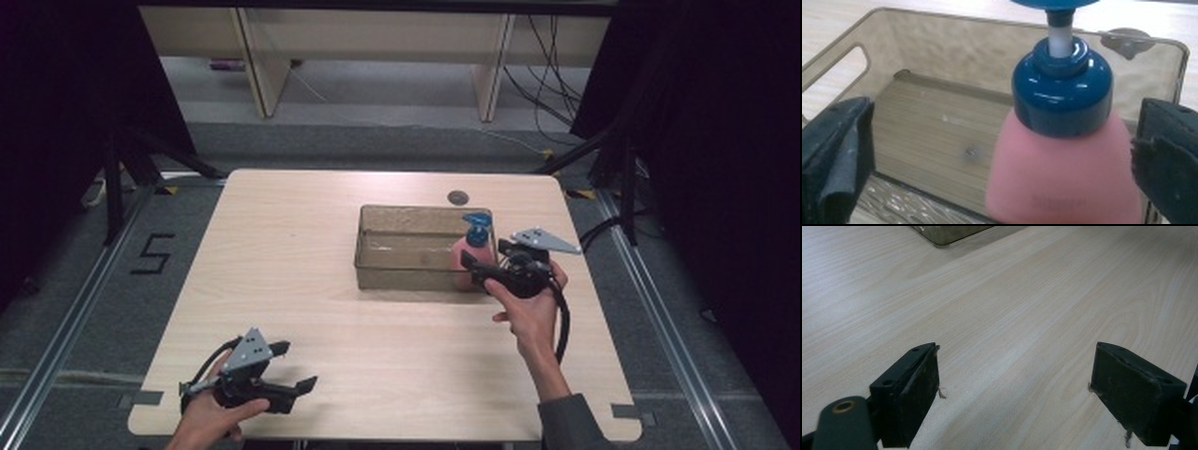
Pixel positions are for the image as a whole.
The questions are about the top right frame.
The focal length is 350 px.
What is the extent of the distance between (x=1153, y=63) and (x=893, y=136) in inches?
8.36

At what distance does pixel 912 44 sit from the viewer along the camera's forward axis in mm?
333

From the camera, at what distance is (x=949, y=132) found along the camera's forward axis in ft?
0.976

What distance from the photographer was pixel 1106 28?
1.237 ft

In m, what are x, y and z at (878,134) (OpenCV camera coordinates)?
(-0.109, 0.020, 0.305)

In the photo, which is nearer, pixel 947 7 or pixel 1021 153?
pixel 1021 153

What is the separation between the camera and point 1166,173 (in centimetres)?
8.9

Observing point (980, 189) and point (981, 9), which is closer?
point (980, 189)

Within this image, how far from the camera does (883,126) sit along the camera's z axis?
31.2 centimetres

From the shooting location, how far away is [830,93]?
35.8 cm

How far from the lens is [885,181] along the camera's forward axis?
0.581 ft

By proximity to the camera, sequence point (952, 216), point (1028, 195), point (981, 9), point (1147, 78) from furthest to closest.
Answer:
point (981, 9)
point (1147, 78)
point (952, 216)
point (1028, 195)

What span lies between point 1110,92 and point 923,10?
38.7 centimetres

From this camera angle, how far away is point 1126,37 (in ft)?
0.788

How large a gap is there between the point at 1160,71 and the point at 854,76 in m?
0.300

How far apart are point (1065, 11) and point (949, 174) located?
0.613ft

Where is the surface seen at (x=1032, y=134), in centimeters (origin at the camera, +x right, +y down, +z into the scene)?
(1.2, 0.8, 13.7)
